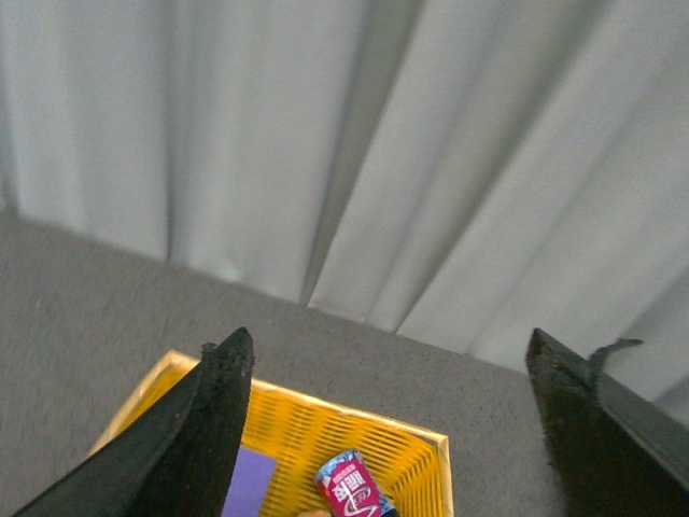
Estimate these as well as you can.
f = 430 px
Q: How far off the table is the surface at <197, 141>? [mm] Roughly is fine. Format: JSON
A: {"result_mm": 183}
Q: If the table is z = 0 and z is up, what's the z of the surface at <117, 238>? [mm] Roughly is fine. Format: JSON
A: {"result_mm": 15}
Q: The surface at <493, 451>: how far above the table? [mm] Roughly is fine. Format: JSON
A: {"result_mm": 0}
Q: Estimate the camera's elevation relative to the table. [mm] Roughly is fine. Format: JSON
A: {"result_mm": 418}
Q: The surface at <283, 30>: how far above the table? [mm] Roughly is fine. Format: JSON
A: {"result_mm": 324}
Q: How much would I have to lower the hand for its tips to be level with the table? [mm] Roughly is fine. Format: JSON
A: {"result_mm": 345}
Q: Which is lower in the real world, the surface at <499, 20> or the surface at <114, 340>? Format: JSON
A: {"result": "surface at <114, 340>"}
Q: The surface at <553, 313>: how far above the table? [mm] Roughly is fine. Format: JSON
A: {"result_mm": 117}
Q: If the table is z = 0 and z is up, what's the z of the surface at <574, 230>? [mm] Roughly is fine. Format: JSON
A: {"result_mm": 230}
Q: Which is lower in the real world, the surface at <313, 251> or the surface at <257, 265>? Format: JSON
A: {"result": "surface at <257, 265>"}
